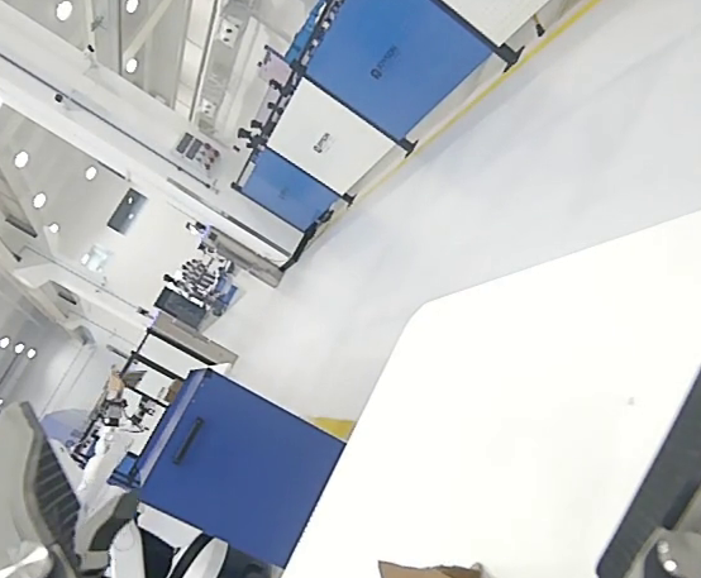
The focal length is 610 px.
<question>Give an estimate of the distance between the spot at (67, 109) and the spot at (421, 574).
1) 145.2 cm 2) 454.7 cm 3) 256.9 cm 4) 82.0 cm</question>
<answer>2</answer>
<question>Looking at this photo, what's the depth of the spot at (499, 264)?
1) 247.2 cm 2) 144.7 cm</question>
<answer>1</answer>
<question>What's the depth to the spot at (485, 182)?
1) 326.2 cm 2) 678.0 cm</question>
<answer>1</answer>
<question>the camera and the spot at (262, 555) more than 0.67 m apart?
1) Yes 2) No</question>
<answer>1</answer>
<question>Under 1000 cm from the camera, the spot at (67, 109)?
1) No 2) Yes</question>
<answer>2</answer>
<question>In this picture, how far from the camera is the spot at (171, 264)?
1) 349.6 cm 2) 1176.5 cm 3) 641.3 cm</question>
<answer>3</answer>
